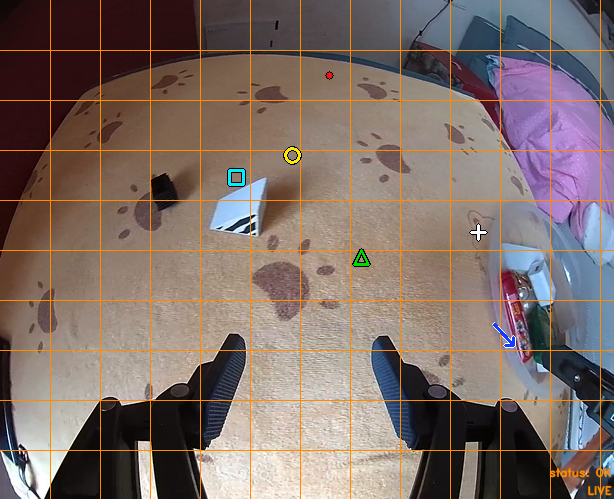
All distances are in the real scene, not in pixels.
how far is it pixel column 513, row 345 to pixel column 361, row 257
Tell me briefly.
About 16.0 cm, straight-line.
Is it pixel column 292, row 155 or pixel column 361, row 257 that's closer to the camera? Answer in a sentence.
Pixel column 361, row 257 is closer to the camera.
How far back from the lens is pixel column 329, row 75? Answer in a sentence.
It's roughly 32.2 cm from the lens.
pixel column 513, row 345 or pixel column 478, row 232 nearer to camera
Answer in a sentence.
Pixel column 513, row 345 is the nearer one.
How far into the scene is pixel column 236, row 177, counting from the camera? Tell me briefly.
About 23.0 cm.
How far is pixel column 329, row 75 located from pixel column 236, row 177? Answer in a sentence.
I get 23.2 cm.
